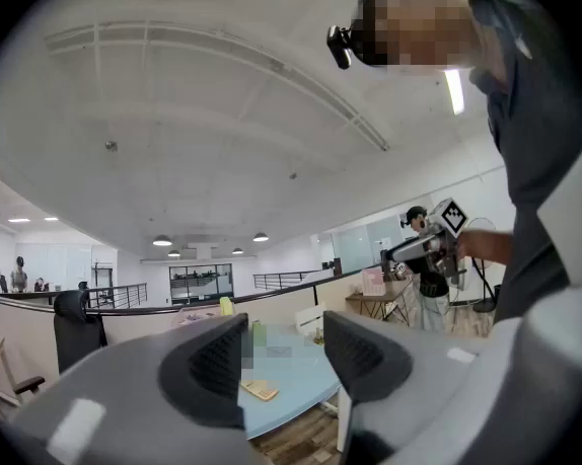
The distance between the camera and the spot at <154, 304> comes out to 4.76 metres.
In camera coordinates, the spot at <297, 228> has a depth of 5.04 metres.
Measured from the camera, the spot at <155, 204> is 3.54 metres away.
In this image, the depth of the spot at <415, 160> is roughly 2.58 metres.
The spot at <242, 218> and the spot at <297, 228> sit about 2.16 metres from each other.
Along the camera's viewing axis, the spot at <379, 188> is 3.20 metres out.
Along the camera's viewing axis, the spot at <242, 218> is 5.62 metres out.
